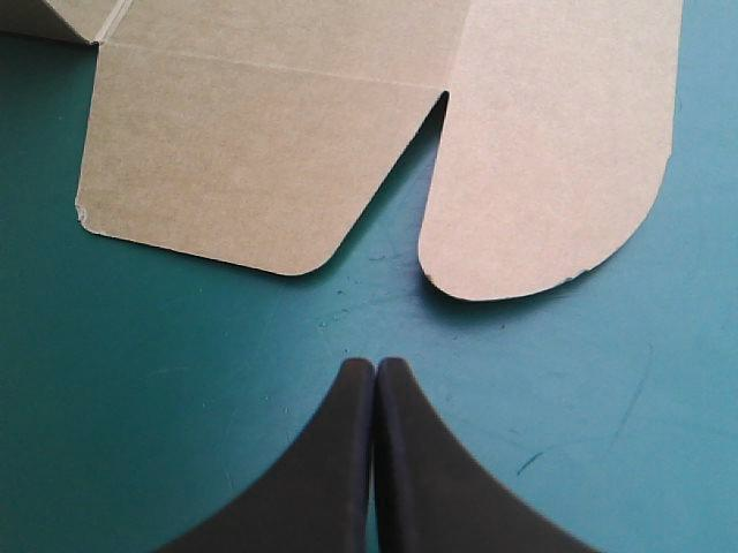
The scene depth at the spot at pixel (489, 362) is 219 mm.
The distance from the camera to the spot at pixel (703, 431) is 204 mm.
The depth offset of the spot at pixel (202, 186) relative to the spot at pixel (209, 398) is 34 mm.
The camera's distance to the spot at pixel (226, 483) comes out to 210 mm.
